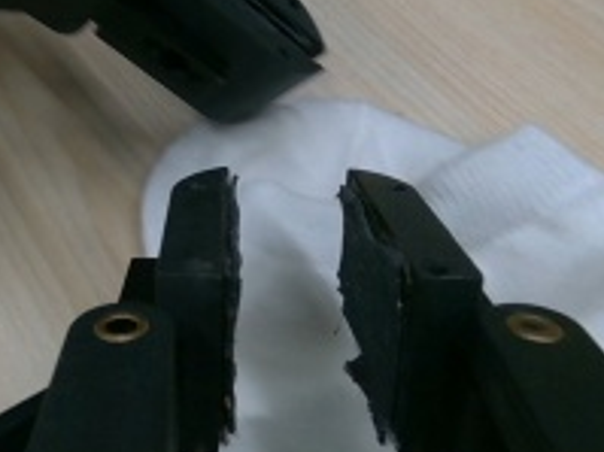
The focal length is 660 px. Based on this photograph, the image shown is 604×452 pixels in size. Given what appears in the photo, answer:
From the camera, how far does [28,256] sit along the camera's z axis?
5.43 inches

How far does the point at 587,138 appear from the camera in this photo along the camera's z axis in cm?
15.5

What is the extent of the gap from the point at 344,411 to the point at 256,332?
2.0 cm

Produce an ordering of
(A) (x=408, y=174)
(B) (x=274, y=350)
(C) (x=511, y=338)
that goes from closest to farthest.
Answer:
1. (C) (x=511, y=338)
2. (B) (x=274, y=350)
3. (A) (x=408, y=174)

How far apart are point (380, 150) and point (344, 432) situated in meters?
0.060

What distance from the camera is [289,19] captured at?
13.1 cm

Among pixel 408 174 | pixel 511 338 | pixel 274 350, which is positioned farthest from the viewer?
pixel 408 174

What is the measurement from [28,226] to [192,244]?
81 millimetres

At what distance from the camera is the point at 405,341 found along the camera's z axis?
2.93 inches

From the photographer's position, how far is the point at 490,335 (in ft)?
0.227

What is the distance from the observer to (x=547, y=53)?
0.166 metres

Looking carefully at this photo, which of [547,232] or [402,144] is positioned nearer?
[547,232]

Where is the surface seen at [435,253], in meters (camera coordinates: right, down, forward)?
(0.015, 0.003, 0.077)

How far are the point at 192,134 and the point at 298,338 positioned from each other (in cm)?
6.0

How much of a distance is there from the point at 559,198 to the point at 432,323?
0.061 m

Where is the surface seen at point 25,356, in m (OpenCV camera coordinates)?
(-0.055, 0.026, 0.129)

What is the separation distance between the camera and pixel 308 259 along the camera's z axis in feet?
0.373

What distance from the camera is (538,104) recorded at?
159 millimetres

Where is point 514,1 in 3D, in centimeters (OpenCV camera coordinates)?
(5.4, -5.8, 17.3)

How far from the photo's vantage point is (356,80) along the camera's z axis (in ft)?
0.526

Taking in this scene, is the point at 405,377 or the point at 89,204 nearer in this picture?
the point at 405,377

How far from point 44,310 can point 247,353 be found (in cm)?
4.9

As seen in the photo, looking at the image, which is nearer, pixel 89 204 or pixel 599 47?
pixel 89 204
